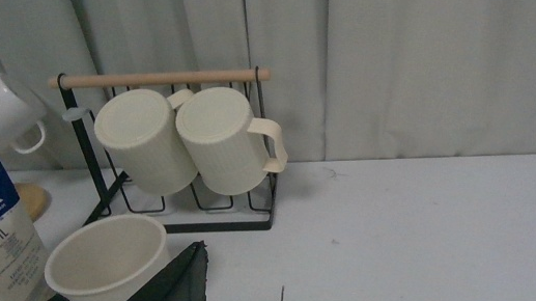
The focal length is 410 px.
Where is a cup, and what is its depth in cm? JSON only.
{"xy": [219, 130], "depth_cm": 39.5}
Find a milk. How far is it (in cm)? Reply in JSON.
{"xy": [21, 291], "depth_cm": 34.8}
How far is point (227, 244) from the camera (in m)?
0.474
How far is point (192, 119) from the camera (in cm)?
40.2
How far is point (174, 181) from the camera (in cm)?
44.4
